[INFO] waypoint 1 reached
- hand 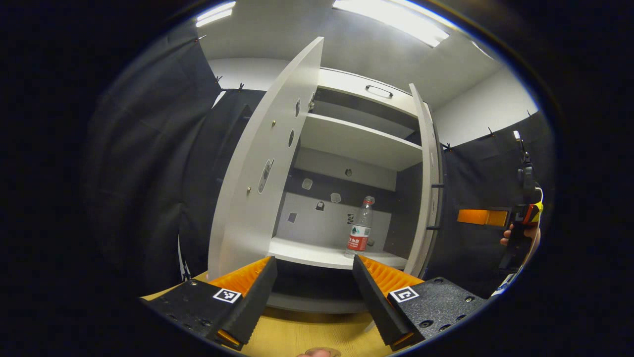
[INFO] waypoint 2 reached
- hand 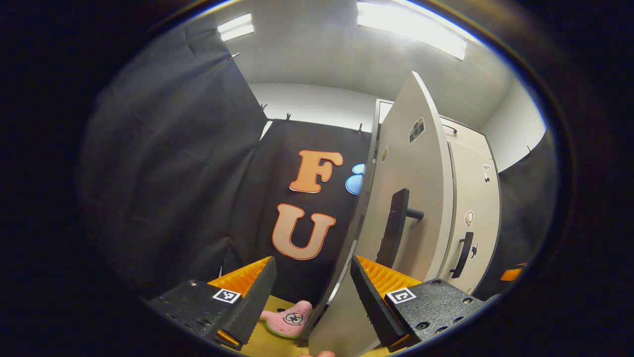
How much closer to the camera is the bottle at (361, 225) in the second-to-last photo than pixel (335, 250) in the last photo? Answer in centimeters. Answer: 29.0
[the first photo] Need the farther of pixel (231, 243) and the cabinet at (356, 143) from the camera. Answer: cabinet at (356, 143)
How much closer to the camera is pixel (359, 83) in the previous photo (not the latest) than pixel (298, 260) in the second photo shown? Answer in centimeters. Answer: 21.7
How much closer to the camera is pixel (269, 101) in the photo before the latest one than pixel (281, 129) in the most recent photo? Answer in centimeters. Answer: 92.3
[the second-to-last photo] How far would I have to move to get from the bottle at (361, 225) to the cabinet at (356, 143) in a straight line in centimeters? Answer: 33.5
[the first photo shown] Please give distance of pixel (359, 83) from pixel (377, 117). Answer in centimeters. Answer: 18.7
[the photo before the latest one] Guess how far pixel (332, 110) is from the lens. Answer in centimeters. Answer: 64.1
